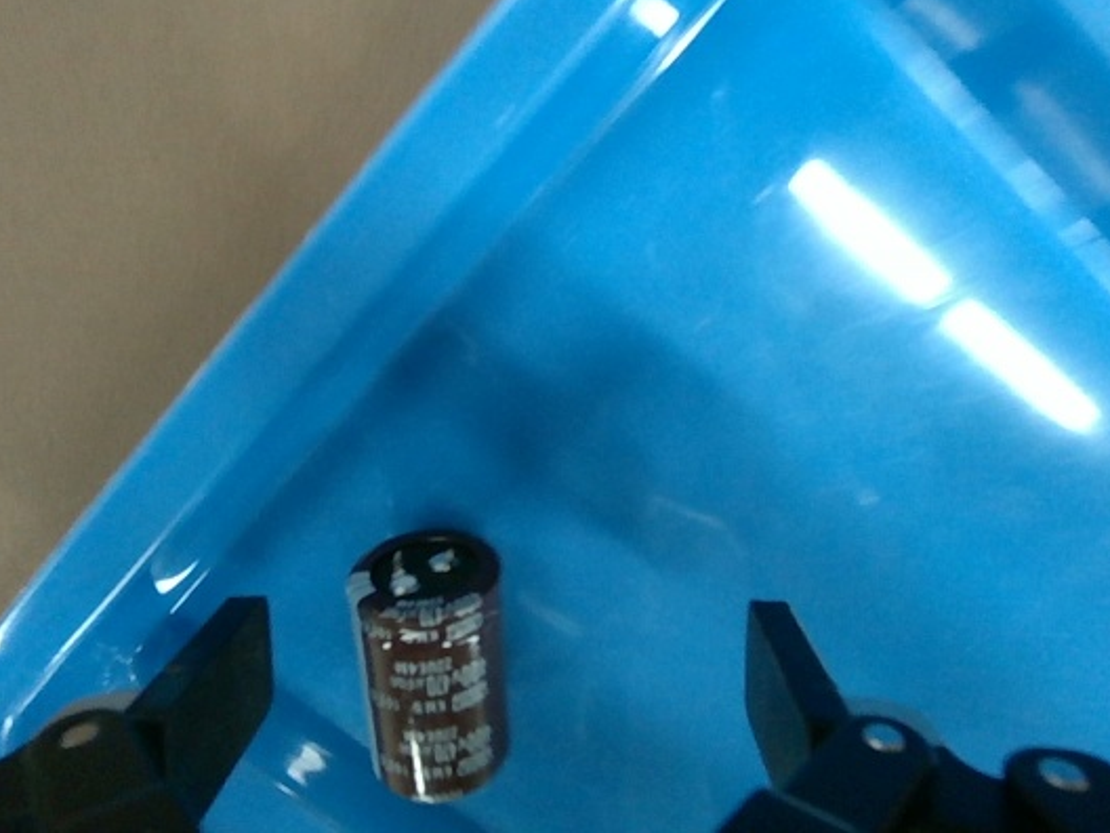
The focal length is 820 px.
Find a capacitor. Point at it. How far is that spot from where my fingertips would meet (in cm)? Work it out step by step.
Where the fingertips would meet: at (508, 645), depth ≈ 16.4 cm
Capacitor: at (423, 590), depth ≈ 15.3 cm
Ahead = object depth - fingertip depth = 15.3 - 16.4 = -1.1 cm
Right of the fingertips ≈ -1.5 cm
Down from the fingertips ≈ -1.5 cm
Distance = √(ahead² + right² + down²) = √((-1.1)² + (-1.5)² + (-1.5)²) = 2.4 cm
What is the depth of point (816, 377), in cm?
15.8
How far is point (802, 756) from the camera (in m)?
0.115
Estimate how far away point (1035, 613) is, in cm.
17.3
